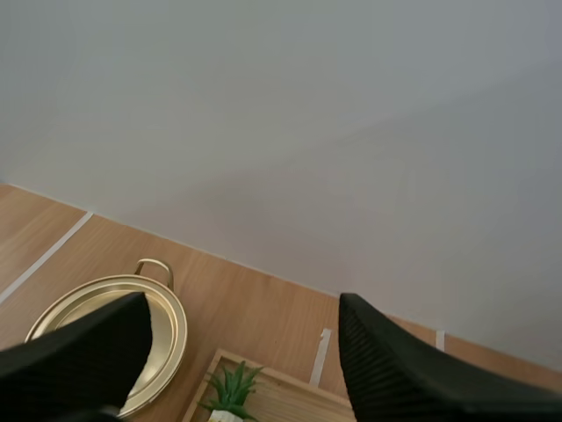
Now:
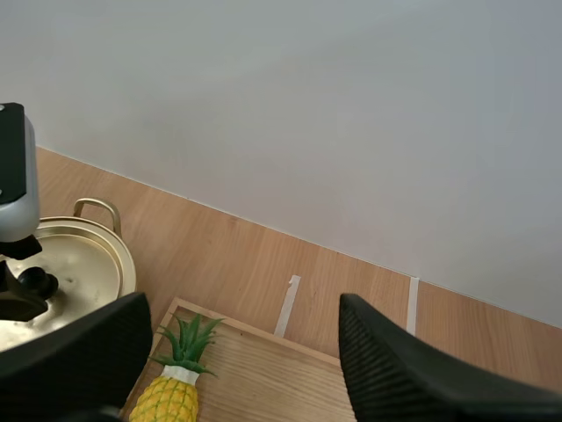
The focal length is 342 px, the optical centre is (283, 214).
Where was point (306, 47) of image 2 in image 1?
[332, 135]
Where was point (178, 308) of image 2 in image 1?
[222, 358]
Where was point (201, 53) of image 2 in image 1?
[248, 141]
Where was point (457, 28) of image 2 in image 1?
[450, 120]
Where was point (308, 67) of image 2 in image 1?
[334, 149]
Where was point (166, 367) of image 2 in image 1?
[214, 412]
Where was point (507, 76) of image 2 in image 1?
[495, 153]
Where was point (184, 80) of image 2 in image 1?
[233, 161]
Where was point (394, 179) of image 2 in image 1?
[412, 238]
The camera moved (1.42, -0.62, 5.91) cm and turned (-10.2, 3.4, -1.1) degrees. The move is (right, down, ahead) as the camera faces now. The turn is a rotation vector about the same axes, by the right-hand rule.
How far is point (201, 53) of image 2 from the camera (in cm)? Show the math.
In image 1: (248, 141)
Lens distortion: small
Corrected for the turn = (248, 141) rotated by (10.2, -3.4, 1.1) degrees = (227, 72)
Shift in x = 227 - 201 = 26 px
Pixels from centre = 227 - 283 = -56 px
Depth = (focal length * move right - pixels from centre * move ahead) / shift = (342 * 1.42 - (-56) * 5.91) / 26 = (485.64 - (-330.96)) / 26 = 816.6 / 26 = 31.4 cm
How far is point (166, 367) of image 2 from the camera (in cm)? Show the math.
In image 1: (214, 412)
Lens distortion: small
Corrected for the turn = (214, 412) rotated by (10.2, -3.4, 1.1) degrees = (196, 338)
Shift in x = 196 - 166 = 30 px
Pixels from centre = 196 - 283 = -87 px
Depth = (focal length * move right - pixels from centre * move ahead) / shift = (342 * 1.42 - (-87) * 5.91) / 30 = (485.64 - (-514.17)) / 30 = 999.81 / 30 = 33.3 cm
